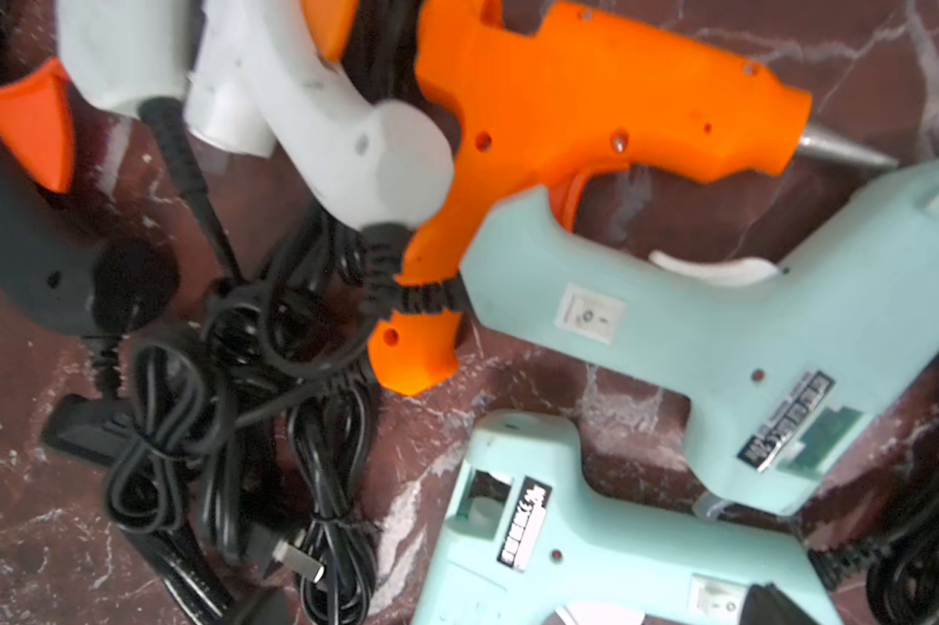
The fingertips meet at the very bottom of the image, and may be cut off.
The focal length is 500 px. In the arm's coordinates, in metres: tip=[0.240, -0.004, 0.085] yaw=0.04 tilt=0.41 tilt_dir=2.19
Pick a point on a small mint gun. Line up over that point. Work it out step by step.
Small mint gun: at (582, 568)
Where the gripper would land: (556, 486)
Gap right in the picture ≈ 0.008 m
Gap up in the picture ≈ -0.023 m
Picture right, in the arm's axes = (cos(yaw), sin(yaw)) = (cos(0.04), sin(0.04)) = (0.999, 0.040)
Picture up, in the arm's axes = (-sin(yaw), cos(yaw)) = (-0.040, 0.999)
Move = gap right × picture right + gap up × picture up = 0.008 × (0.999, 0.040) + (-0.023) × (-0.040, 0.999) = (0.009, -0.023) m
Goal = tip + move = (0.240, -0.004) + (0.009, -0.023) = (0.249, -0.027) m
Length of the move = √(0.009² + (-0.023)²) = 0.025 m
Already lined up (within 0.02 m)? 0.025 ≥ 0.02, so no
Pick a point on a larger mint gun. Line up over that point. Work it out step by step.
Larger mint gun: at (774, 321)
Where the gripper would land: (556, 486)
Gap right in the picture ≈ 0.054 m
Gap up in the picture ≈ 0.049 m
Picture right, in the arm's axes = (cos(yaw), sin(yaw)) = (cos(0.04), sin(0.04)) = (0.999, 0.040)
Picture up, in the arm's axes = (-sin(yaw), cos(yaw)) = (-0.040, 0.999)
Move = gap right × picture right + gap up × picture up = 0.054 × (0.999, 0.040) + 0.049 × (-0.040, 0.999) = (0.052, 0.051) m
Goal = tip + move = (0.240, -0.004) + (0.052, 0.051) = (0.292, 0.047) m
Length of the move = √(0.052² + 0.051²) = 0.073 m
Already lined up (within 0.02 m)? 0.073 ≥ 0.02, so no
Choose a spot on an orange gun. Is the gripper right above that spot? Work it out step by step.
Orange gun: at (582, 90)
Where the gripper would land: (556, 486)
Gap right in the picture ≈ 0.005 m
Gap up in the picture ≈ 0.103 m
Picture right, in the arm's axes = (cos(yaw), sin(yaw)) = (cos(0.04), sin(0.04)) = (0.999, 0.040)
Picture up, in the arm's axes = (-sin(yaw), cos(yaw)) = (-0.040, 0.999)
Move = gap right × picture right + gap up × picture up = 0.005 × (0.999, 0.040) + 0.103 × (-0.040, 0.999) = (0.001, 0.103) m
Goal = tip + move = (0.240, -0.004) + (0.001, 0.103) = (0.241, 0.099) m
Length of the move = √(0.001² + 0.103²) = 0.103 m
Lined up (within 0.02 m)? 0.103 ≥ 0.02, so no
